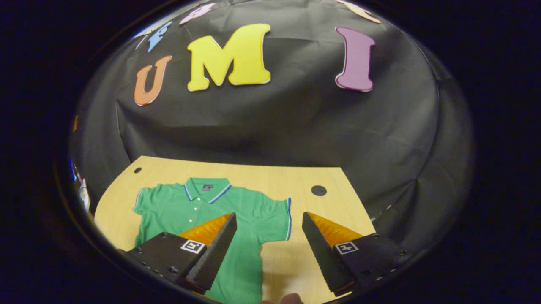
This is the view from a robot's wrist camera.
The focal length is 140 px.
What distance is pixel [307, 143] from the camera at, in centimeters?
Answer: 50.5
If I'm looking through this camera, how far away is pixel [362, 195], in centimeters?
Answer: 49.8
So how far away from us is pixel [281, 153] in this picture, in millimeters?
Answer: 540
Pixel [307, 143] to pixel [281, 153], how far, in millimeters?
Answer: 110
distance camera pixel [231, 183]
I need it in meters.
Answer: 0.447
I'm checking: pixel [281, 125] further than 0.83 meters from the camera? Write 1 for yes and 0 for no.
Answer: 0
